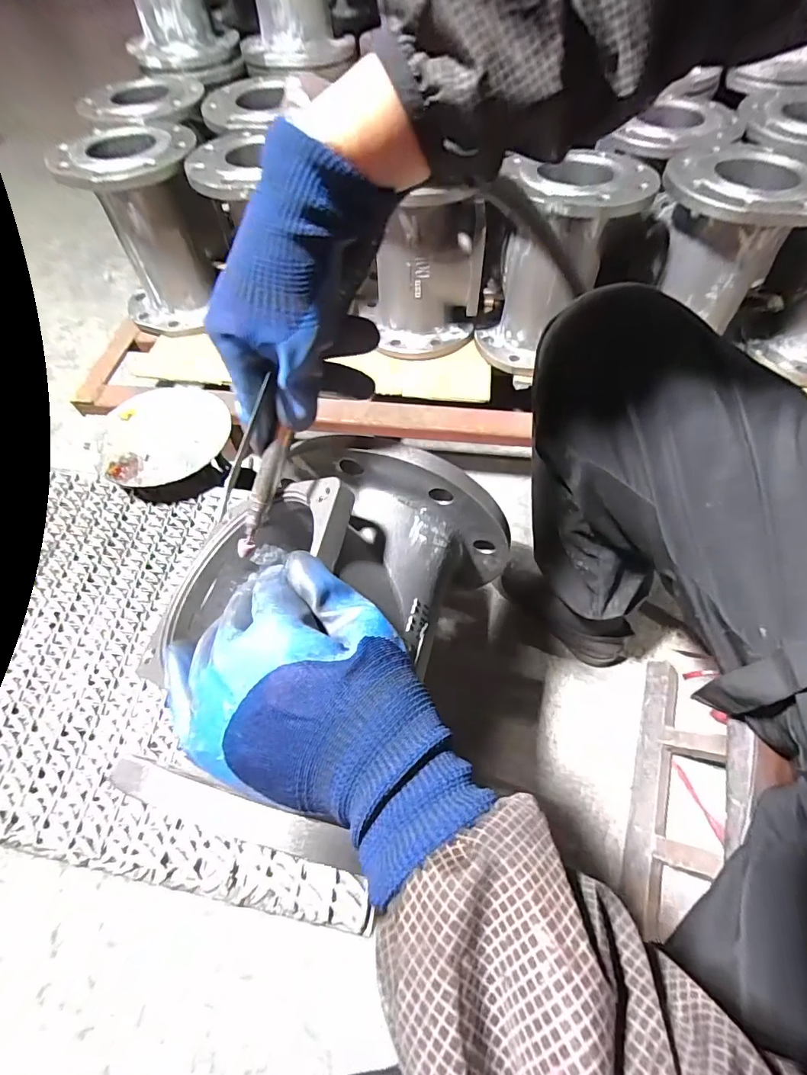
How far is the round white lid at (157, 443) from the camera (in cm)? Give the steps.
Edge pixels: (99, 435), (230, 435)
Physical span ~ 16.4 cm
Apparent span = 230 - 99 = 131 px
Focal length ~ 470 px
Depth = focal length * physical span / apparent span = 470 * 16.4 / 131 = 58.8 cm
